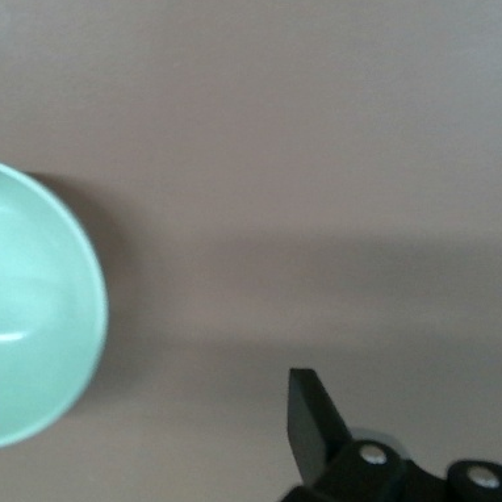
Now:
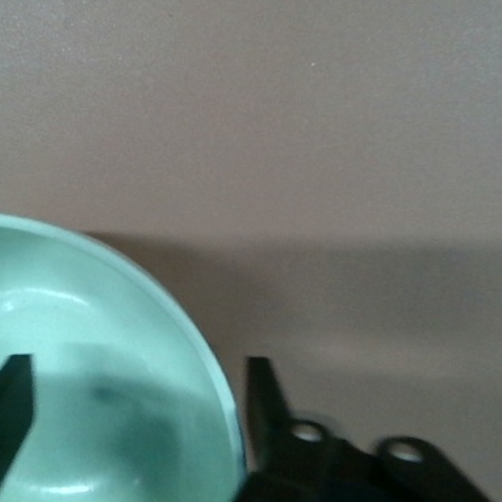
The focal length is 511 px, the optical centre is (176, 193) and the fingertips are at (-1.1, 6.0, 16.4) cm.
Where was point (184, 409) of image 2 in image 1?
[79, 297]
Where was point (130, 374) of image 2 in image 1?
[52, 267]
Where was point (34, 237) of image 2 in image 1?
out of view
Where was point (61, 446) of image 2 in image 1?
out of view
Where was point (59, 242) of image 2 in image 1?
[10, 177]
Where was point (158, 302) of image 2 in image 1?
[70, 230]
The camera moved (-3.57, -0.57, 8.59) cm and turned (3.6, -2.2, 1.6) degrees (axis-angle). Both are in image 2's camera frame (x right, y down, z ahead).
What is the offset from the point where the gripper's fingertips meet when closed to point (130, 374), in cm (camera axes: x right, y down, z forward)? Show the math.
Match in image 1: (52, 267)
Lens distortion: small
With the camera's turn undone = (52, 267) rotated by (-3.6, 2.2, -1.6) degrees = (74, 303)
Disparity in y = 303 - 374 = -71 px
Pixels from centre = 303 - 193 = 110 px
Depth = (focal length × move down - pixels from centre × move ahead) / disparity = (511 × (-0.57) - 110 × 8.59) / (-71) = (-291.27 - 944.9) / (-71) = -1236.17 / (-71) = 17.4 cm
Right of the camera = (x - centre x) × depth / focal length = (130 - 176) × 17.4 / 511 = -1.6 cm
Down from the camera = (y - centre y) × depth / focal length = (374 - 193) × 17.4 / 511 = 6.2 cm
From the fingertips = (right, down, depth) - fingertips = (-1.6, 6.2, 17.4) - (-1.1, 6.0, 16.4) = (-0.5, 0.2, 1.0) cm
Between the fingers? maybe
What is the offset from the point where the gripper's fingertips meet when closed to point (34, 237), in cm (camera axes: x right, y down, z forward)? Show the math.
Match in image 1: out of view, so can't triangulate
Depth by eye ≈ 15.2 cm
Right of the camera = (x - centre x) × depth / focal length = (34 - 176) × 15.2 / 511 = -4.2 cm
Down from the camera = (y - centre y) × depth / focal length = (237 - 193) × 15.2 / 511 = 1.3 cm
From the fingertips = (right, down, depth) - fingertips = (-4.2, 1.3, 15.2) - (-1.1, 6.0, 16.4) = (-3.1, -4.7, -1.2) cm
Between the fingers? no
